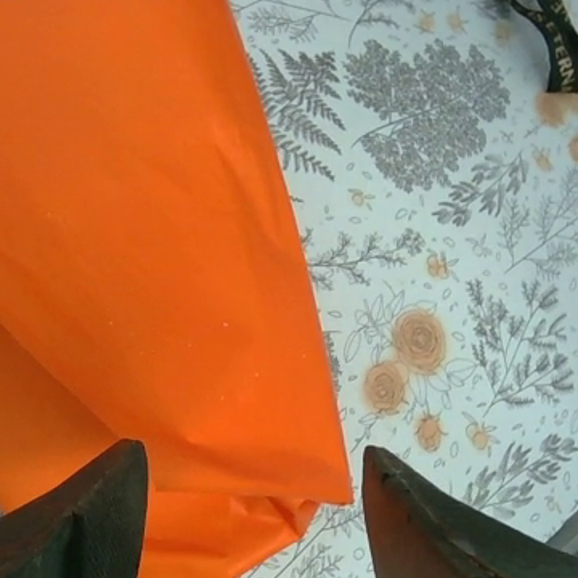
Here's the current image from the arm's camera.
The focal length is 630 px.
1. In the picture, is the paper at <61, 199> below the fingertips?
No.
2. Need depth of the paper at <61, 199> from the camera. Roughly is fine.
Relative to the camera, the paper at <61, 199> sits at a depth of 254 mm.
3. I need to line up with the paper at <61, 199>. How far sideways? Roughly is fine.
Compared with the fingertips, the paper at <61, 199> sits off to the side by 78 mm left.
